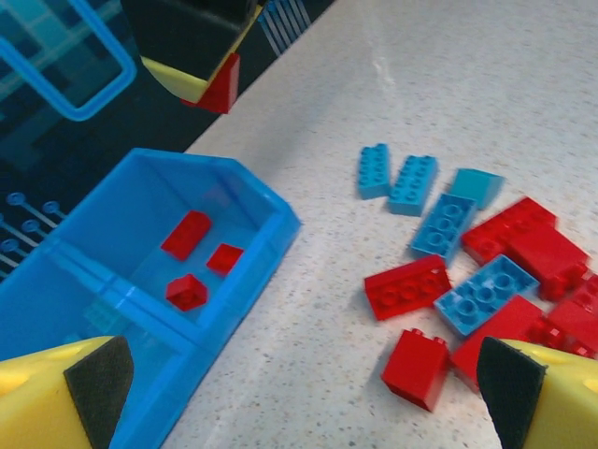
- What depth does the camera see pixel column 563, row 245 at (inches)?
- approximately 9.7 in
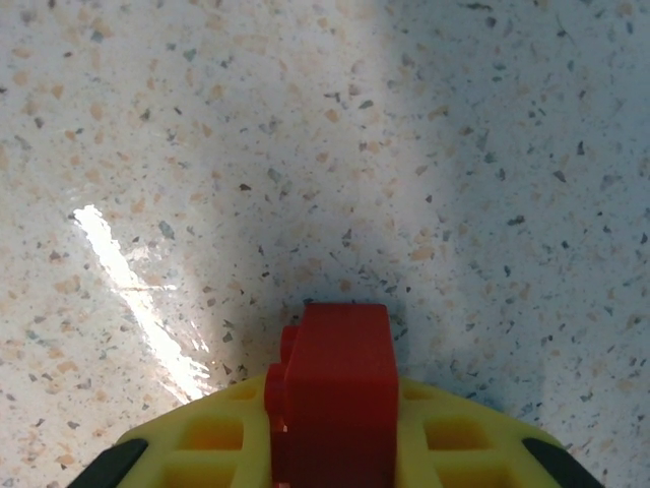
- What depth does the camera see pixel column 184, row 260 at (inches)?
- approximately 3.6 in
